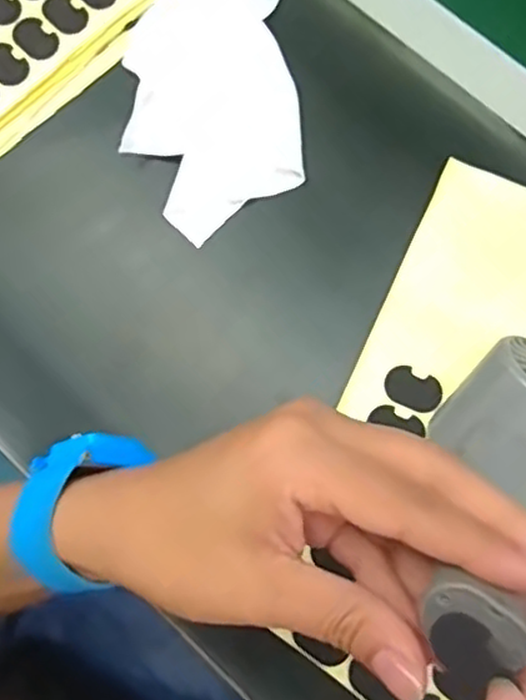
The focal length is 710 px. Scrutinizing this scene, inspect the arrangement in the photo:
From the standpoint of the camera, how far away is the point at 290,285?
375mm

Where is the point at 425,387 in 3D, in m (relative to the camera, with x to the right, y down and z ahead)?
(0.082, 0.018, 0.351)

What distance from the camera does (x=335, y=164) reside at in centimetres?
37.9

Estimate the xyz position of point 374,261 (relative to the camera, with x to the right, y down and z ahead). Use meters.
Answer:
(0.059, -0.047, 0.369)

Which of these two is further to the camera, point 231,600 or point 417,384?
point 417,384

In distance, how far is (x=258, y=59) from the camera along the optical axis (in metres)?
0.392

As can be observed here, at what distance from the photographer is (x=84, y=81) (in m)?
0.408

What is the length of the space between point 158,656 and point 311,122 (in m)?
0.340

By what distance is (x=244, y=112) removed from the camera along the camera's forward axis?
38.8 centimetres

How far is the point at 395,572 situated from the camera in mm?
229

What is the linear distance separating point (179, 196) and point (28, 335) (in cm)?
10.9

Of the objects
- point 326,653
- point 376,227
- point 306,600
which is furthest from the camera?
point 376,227

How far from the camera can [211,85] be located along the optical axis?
38.8 centimetres

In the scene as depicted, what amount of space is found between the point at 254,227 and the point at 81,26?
0.155 meters

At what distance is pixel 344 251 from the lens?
37.2cm

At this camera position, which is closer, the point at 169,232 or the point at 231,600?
the point at 231,600

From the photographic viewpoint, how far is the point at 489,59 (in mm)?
388

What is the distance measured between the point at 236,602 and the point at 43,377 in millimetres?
215

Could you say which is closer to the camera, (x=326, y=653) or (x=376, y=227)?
(x=326, y=653)

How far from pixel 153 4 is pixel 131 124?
81 millimetres

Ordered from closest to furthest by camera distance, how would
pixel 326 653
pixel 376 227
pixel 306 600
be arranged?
pixel 306 600, pixel 326 653, pixel 376 227

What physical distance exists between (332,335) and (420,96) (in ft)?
0.451

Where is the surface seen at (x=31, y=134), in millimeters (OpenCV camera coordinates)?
(-127, -121, 407)
